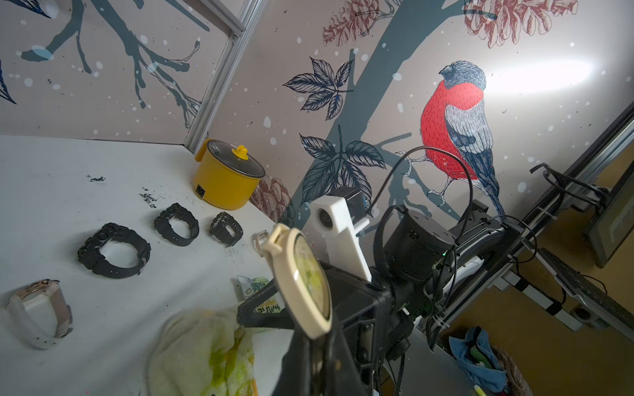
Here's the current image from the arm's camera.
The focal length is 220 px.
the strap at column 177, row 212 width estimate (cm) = 8.2
